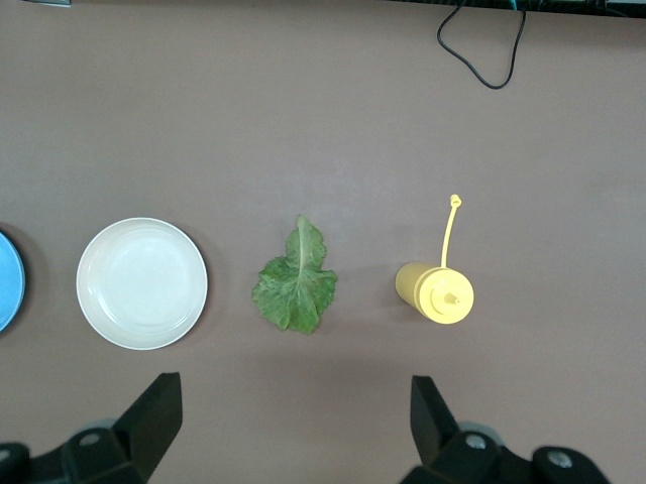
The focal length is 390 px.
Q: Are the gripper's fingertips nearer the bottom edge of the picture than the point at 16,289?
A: Yes.
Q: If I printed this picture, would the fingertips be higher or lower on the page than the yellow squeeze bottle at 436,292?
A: In the picture, the fingertips appear lower than the yellow squeeze bottle at 436,292.
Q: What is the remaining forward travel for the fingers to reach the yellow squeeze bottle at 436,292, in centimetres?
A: Looks like 26.1 centimetres.
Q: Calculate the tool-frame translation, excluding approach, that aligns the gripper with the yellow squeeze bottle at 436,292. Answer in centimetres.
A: Move the gripper 13.5 centimetres to the right and 2.5 centimetres down.
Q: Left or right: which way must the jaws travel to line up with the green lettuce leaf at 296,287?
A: The green lettuce leaf at 296,287? left.
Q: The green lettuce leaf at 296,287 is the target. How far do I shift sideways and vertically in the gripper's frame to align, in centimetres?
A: The in-plane displacement from the gripper axis to the green lettuce leaf at 296,287 amounts to 2.9 centimetres to the left and 5.4 centimetres down.
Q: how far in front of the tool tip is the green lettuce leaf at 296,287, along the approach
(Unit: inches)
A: Approx. 16.3 inches.
